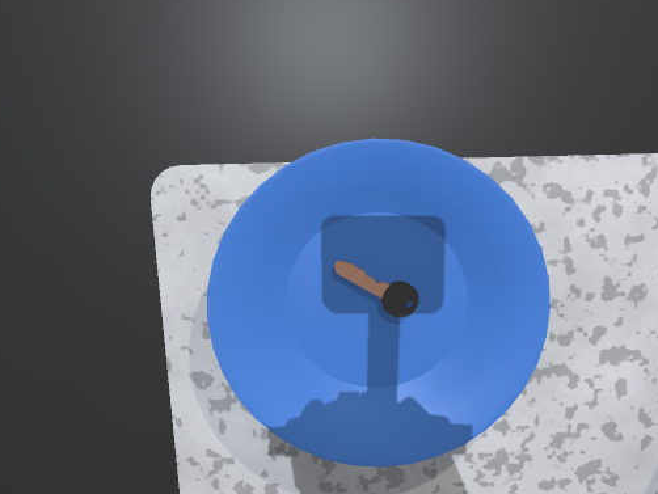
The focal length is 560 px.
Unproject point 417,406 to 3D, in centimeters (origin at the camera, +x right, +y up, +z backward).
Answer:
(4.8, -8.7, -30.3)

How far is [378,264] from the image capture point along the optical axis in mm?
294

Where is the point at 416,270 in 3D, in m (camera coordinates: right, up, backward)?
(0.046, -0.012, -0.294)

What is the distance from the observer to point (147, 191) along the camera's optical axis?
0.971 feet

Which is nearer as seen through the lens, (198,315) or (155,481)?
(198,315)

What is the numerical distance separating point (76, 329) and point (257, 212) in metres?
0.127

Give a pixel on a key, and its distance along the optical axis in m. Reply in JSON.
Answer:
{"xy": [383, 290], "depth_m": 0.294}

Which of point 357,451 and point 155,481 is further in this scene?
point 155,481

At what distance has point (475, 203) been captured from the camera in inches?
10.78

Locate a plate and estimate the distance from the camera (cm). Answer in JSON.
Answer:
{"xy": [342, 334], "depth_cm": 30.3}

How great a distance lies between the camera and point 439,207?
0.923 ft

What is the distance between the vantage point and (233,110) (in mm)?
286

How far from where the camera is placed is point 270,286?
0.967 ft

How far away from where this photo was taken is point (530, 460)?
31.8cm

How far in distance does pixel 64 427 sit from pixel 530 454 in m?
0.268

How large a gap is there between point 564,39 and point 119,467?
0.336m

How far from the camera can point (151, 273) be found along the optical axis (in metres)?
0.305

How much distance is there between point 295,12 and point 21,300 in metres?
0.212
